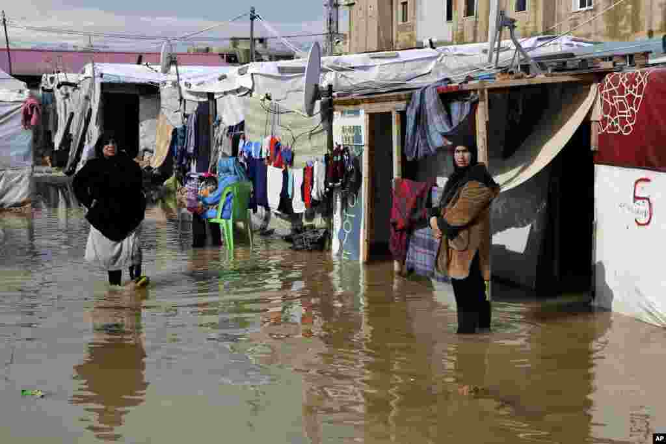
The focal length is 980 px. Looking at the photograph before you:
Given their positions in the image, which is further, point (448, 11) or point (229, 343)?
point (448, 11)

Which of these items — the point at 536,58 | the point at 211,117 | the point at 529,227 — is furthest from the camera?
the point at 211,117

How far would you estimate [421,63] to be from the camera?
548 inches

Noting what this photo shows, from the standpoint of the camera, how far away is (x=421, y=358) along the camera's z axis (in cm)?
678

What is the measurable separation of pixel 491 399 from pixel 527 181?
13.7 feet

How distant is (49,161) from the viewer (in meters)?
27.6

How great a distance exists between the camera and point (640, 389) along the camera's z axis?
19.2 feet

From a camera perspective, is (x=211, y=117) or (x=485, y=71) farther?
(x=211, y=117)

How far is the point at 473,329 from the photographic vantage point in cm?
750

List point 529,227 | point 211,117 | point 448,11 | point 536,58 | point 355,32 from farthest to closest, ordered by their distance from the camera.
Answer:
1. point 355,32
2. point 448,11
3. point 211,117
4. point 536,58
5. point 529,227

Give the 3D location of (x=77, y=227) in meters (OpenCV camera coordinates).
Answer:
(-3.89, 0.09, 14.86)

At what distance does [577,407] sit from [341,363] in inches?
67.9

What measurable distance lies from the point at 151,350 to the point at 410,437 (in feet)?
8.65

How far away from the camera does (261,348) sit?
7.08 m

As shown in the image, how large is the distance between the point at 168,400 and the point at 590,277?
571 cm

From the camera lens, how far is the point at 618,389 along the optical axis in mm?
5891

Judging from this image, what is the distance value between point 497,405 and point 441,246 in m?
2.06

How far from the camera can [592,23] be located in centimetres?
2081

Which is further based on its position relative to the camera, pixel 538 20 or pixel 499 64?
pixel 538 20

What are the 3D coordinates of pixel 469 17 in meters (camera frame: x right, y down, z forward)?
(3.96, -5.93, 28.27)

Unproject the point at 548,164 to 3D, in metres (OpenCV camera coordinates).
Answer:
(2.04, -0.54, 9.23)

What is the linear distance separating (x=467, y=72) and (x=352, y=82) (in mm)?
2235

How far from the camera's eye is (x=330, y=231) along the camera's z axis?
1248 centimetres
